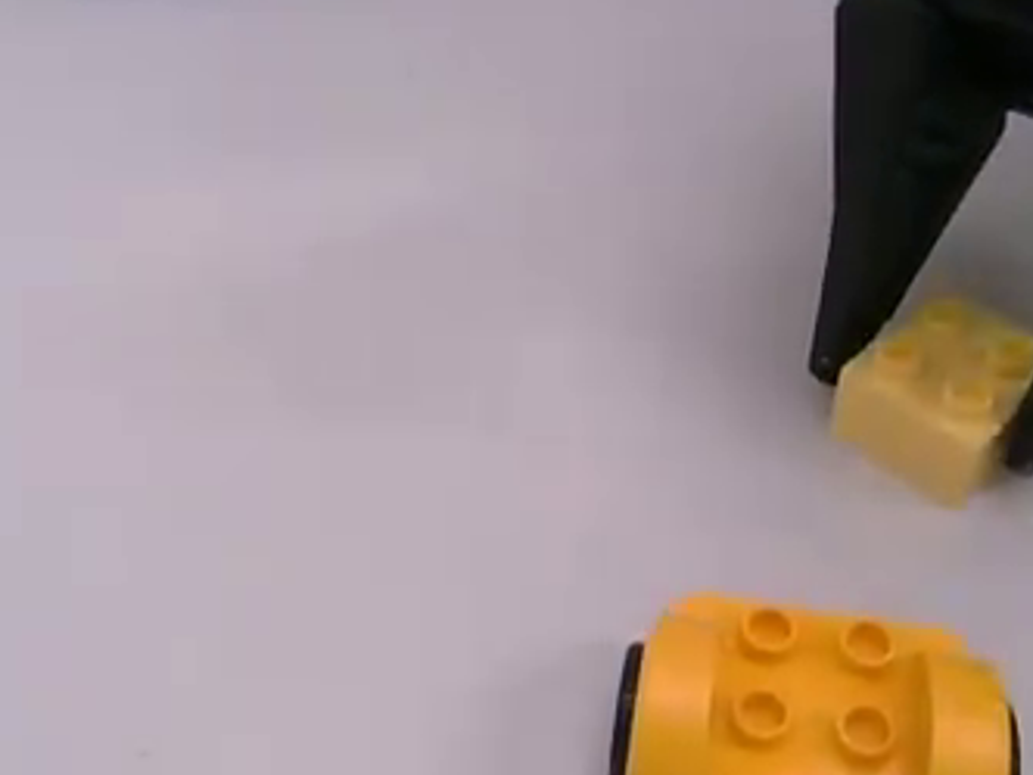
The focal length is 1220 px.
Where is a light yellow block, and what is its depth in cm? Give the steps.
Location: (928, 396)
Opposite edges: (894, 472), (976, 308)
Size in the image = sqrt((976 - 894)^2 + (472 - 308)^2) = 183 px
Real size ≈ 3.8 cm
Distance = focal length * real size / size in the image = 1220 * 3.8 / 183 = 25.3 cm
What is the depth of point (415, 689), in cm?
22.4
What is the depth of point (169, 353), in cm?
28.8
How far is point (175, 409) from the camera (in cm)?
27.6
